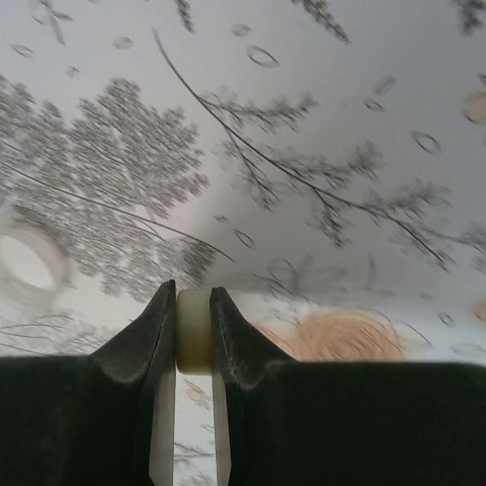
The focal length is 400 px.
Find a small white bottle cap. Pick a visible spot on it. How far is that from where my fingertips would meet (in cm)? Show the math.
Where the fingertips would meet: at (195, 292), depth: about 14.9 cm
Small white bottle cap: at (194, 332), depth: about 13.1 cm
Ahead = object depth - fingertip depth = 13.1 - 14.9 = -1.8 cm
Right of the fingertips: about 0.0 cm
Down from the fingertips: about 1.1 cm
Distance = sqrt(ahead^2 + right^2 + down^2) = sqrt((-1.8)^2 + 0.0^2 + 1.1^2) = 2.1 cm
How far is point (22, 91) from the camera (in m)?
0.142
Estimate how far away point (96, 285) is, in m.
0.177
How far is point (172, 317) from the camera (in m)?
0.110
